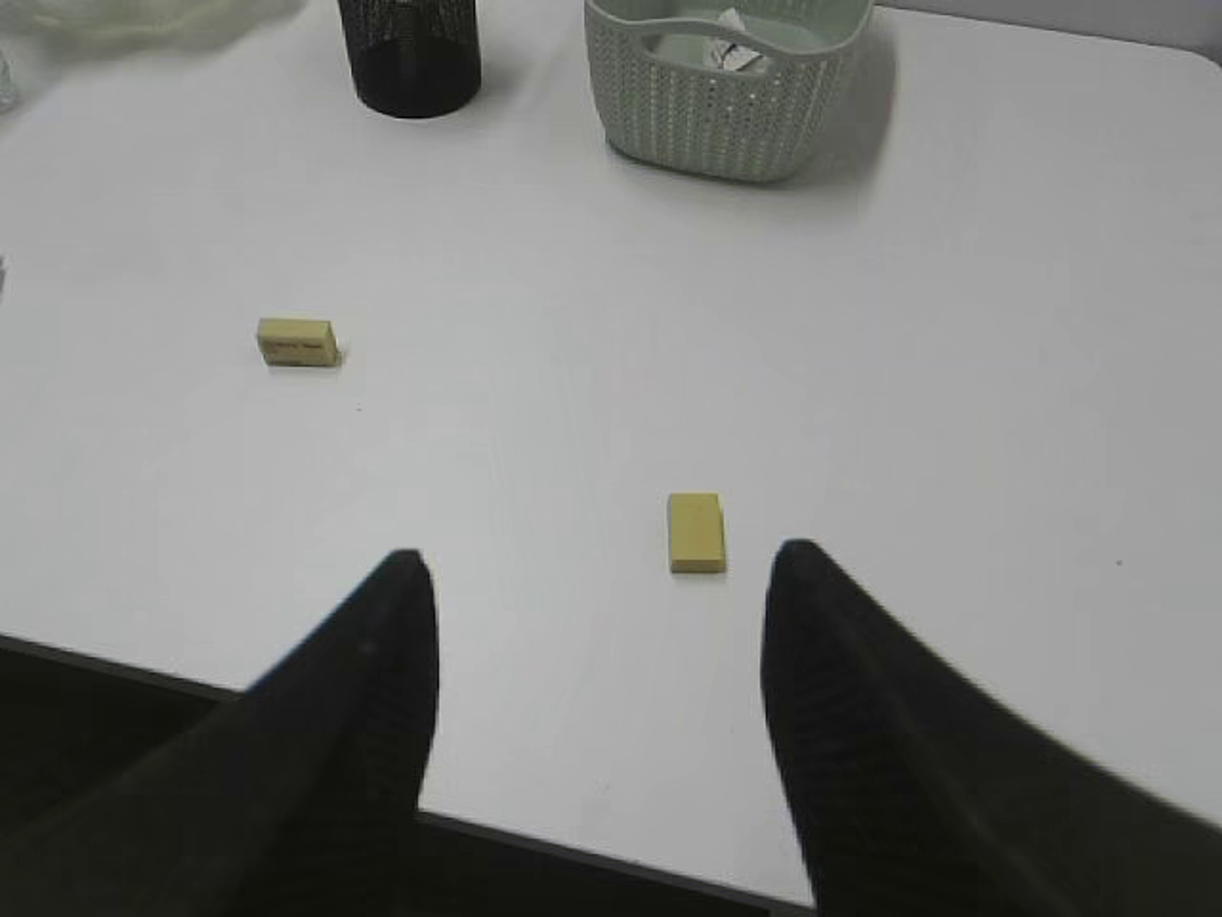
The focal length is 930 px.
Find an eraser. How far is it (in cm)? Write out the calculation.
Location: (697, 533)
Endpoints: (696, 493), (696, 572)
Span in pixels = 572 - 493 = 79 px
Physical span ≈ 3.3 cm
Depth = focal length × physical span / span in pixels = 930 × 3.3 / 79 = 38.8 cm
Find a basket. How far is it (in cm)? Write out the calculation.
Location: (676, 113)
Endpoints: (594, 90), (842, 90)
Span in pixels = 842 - 594 = 248 px
Physical span ≈ 13.1 cm
Depth = focal length × physical span / span in pixels = 930 × 13.1 / 248 = 49.1 cm
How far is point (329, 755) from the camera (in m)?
0.077
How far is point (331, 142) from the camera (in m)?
0.541
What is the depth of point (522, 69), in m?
0.590
